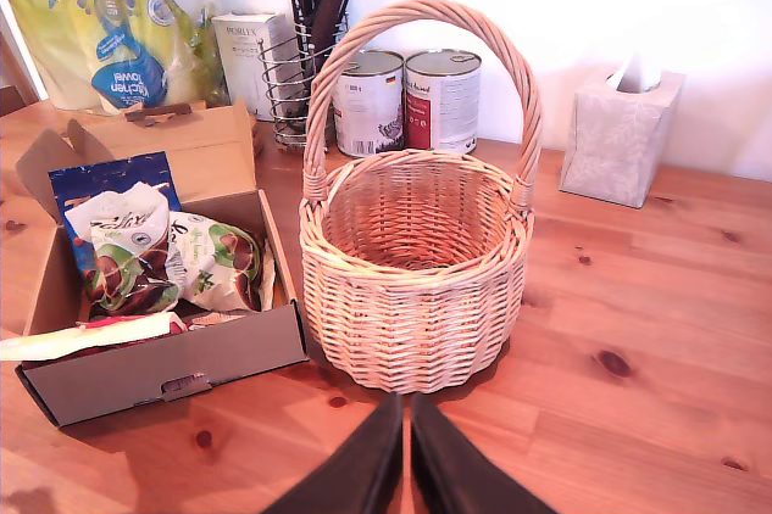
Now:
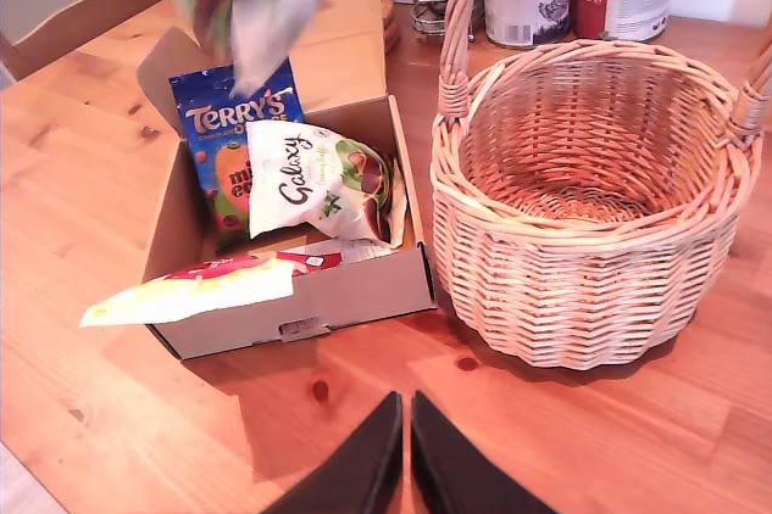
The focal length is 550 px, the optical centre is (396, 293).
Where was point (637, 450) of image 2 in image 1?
hidden
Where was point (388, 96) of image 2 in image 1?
[258, 190]
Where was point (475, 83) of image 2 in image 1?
[331, 177]
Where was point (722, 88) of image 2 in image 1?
[507, 182]
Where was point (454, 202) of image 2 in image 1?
[320, 259]
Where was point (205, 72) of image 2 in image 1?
[83, 168]
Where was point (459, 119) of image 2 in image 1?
[320, 202]
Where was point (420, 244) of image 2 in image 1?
[292, 301]
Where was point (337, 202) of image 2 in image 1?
[210, 279]
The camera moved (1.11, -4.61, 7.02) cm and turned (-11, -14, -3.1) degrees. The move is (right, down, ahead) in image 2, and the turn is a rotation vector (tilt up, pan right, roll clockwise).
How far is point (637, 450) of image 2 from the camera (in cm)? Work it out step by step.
Match in image 1: hidden, so can't triangulate
Depth ≈ 31.4 cm
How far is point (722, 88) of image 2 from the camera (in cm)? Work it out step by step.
Match in image 1: (507, 182)
Lens distortion: small
Corrected for the turn = (507, 182) rotated by (11, 14, 3.1) degrees = (680, 61)
Disparity in x = 680 − 722 = -42 px
Pixels from centre = 680 − 396 = 284 px
Depth = (focal length × move right − pixels from centre × move ahead) ÷ disparity = (550 × 1.11 − 284 × 7.02) ÷ (-42) = (610.5 − 1993.68) ÷ (-42) = -1383.18 ÷ (-42) = 32.9 cm
